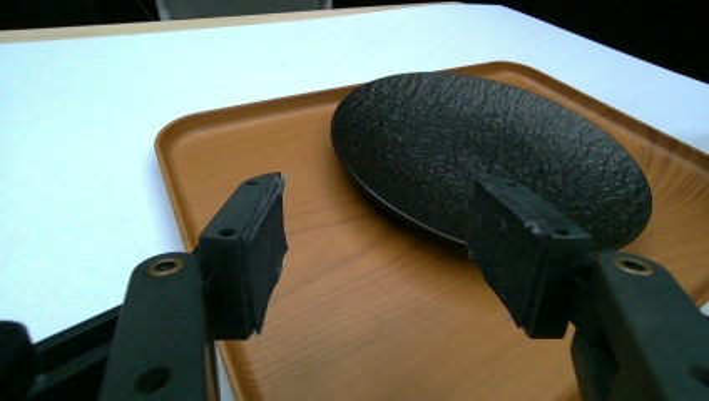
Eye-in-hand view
**Tell me the distance between the camera and the spot at 166,236. Roughly is fine. Reply in plain English.**
Roughly 8 inches.

**i need the depth for the spot at 525,171
Roughly is fine. Reply in plain English.**
10 inches from the camera.

**Distance of the spot at 253,44 from the lens? Roughly is fine. Reply in plain English.**
It's 16 inches away.

**I want to know how far the spot at 231,141 is from the camera. Roughly is fine. Reply in plain English.**
That's 10 inches.

**Does the spot at 124,283 sit beyond the 4 inches mark from the camera?**
yes

**Estimate the distance that separates the spot at 124,283 and the spot at 253,44. Roughly is fine. Reply in plain English.**
About 12 inches apart.

**Tell me how far into the scene the spot at 604,213 sits, measured from the camera. Roughly is fine. Reply in plain English.**
The spot at 604,213 sits about 9 inches away.

**How far does the camera sit from the spot at 372,328? Roughly is fine. Reply in plain English.**
Close to 7 inches.

